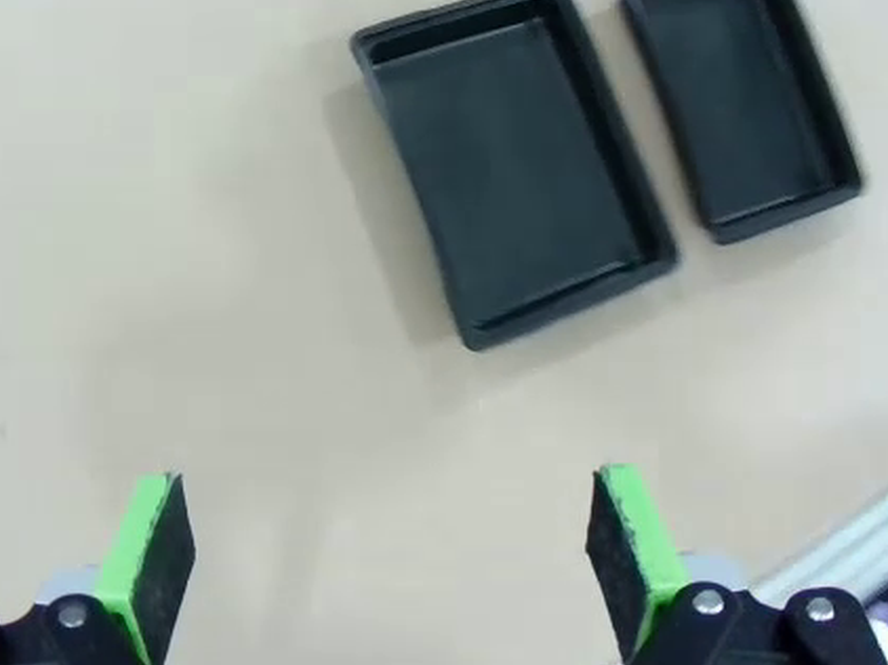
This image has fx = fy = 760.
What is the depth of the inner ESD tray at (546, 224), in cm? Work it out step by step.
Real size ≈ 18.7 cm
Edges: (459, 3), (575, 311)
Size in the image = √((575 − 459)² + (311 − 3)²) = 329 px
Depth = focal length × real size ÷ size in the image = 760 × 18.7 ÷ 329 = 43.2 cm
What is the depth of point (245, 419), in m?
0.405
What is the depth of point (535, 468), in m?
0.422
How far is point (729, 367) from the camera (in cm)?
44.5
